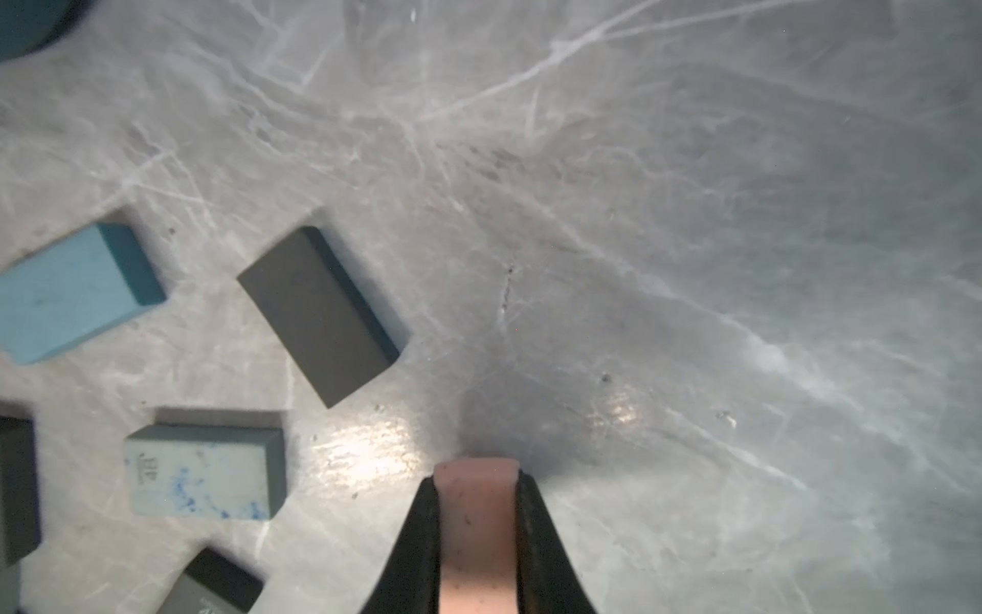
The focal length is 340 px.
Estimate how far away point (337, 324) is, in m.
0.099
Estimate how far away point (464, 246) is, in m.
0.104
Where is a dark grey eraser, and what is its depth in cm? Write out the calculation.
Pixel: (298, 284)
Endpoints: (281, 341), (356, 288)
Size in the image = sqrt((356 - 281)**2 + (341 - 288)**2) = 92 px
Real size ~ 2.6 cm
Distance from the camera = focal length * real size / size in the image = 340 * 2.6 / 92 = 9.6 cm
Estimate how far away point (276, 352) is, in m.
0.111
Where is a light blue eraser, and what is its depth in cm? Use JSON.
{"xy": [206, 472], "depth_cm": 10.6}
